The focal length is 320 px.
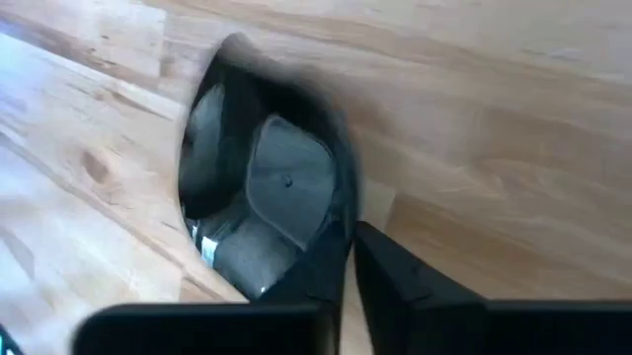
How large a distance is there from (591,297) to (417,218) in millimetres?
55

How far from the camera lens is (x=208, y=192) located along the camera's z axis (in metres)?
0.146

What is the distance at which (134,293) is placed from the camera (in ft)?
0.711

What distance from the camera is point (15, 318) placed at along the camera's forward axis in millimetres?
335

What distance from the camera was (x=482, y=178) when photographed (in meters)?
0.105

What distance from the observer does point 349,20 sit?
4.75 inches

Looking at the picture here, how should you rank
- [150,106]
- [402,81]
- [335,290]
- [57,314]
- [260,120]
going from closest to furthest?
[335,290] < [402,81] < [260,120] < [150,106] < [57,314]

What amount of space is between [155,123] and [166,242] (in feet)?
0.232

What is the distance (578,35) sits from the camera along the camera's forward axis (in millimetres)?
89

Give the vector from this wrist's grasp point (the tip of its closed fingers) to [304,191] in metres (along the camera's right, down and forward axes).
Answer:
(-0.017, -0.013, 0.020)

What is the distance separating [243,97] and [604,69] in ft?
0.406

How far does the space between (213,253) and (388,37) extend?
11.5 centimetres

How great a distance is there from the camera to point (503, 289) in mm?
106

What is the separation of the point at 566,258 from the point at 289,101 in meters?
0.109

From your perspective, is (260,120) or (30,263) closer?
(260,120)

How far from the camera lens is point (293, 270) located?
0.070 metres

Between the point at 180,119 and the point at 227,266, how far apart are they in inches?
3.37

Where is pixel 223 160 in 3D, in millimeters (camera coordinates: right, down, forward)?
(-44, -8, 143)

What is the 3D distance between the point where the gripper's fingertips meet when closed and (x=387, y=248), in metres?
0.029

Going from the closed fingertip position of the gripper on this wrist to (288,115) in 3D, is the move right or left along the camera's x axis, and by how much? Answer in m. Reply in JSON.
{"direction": "left", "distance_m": 0.024}

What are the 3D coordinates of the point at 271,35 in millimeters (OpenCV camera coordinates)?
(-22, -62, 138)

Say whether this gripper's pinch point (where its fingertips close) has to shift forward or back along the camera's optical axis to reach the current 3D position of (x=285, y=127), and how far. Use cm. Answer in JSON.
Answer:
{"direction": "forward", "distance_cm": 2.3}

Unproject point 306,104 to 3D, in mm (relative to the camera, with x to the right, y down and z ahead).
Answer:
(-6, -30, 128)

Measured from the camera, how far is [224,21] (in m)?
0.150

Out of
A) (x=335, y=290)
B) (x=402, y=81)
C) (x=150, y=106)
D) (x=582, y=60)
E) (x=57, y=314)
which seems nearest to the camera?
(x=335, y=290)

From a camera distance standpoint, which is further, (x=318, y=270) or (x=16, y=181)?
(x=16, y=181)

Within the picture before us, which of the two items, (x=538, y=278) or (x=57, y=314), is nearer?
(x=538, y=278)
